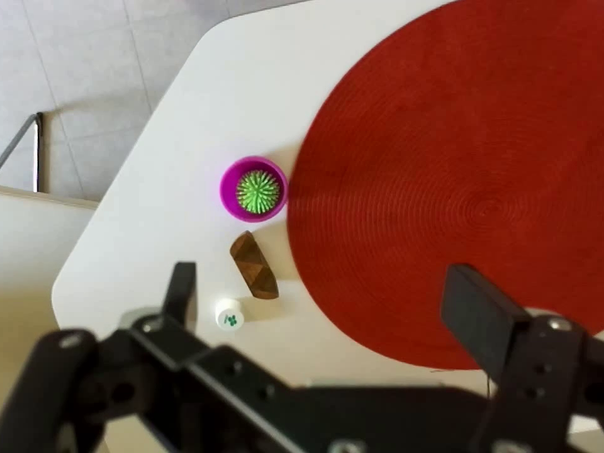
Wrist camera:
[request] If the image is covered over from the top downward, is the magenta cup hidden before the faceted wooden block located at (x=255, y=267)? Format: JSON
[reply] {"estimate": "yes"}
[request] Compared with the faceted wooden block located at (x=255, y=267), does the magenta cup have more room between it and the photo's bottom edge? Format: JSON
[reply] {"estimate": "yes"}
